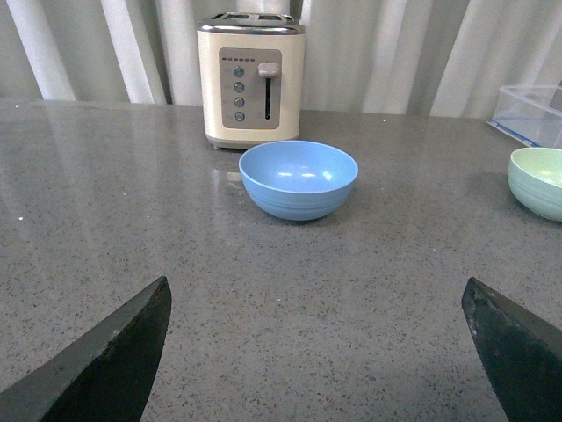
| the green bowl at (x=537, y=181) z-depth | 40.9 cm |
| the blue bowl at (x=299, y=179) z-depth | 48.1 cm |
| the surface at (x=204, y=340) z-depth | 26.9 cm |
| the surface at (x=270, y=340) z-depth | 27.2 cm |
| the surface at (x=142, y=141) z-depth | 60.3 cm |
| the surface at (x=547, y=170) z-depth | 50.2 cm |
